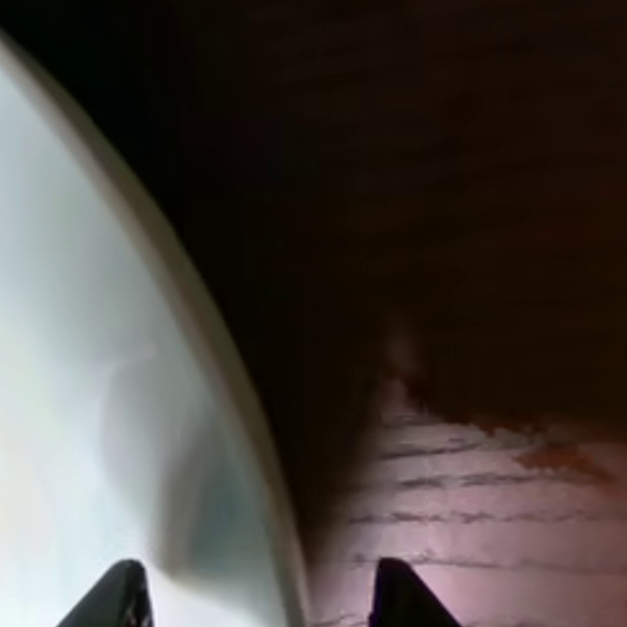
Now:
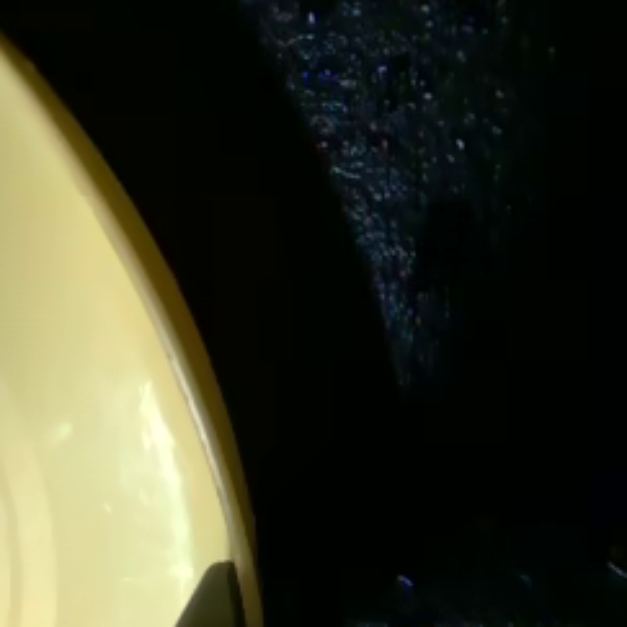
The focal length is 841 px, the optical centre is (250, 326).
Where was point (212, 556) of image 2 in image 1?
moved
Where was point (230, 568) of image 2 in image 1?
on the gripper
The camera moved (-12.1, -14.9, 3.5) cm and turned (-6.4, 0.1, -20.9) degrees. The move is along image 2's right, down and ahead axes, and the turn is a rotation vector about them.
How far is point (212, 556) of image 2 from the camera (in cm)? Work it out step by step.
In image 1: it moved, so can't triangulate
Depth by eye ≈ 9.3 cm
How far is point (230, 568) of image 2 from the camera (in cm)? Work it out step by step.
In image 1: it moves with the camera, so can't triangulate
Depth by eye ≈ 8.9 cm
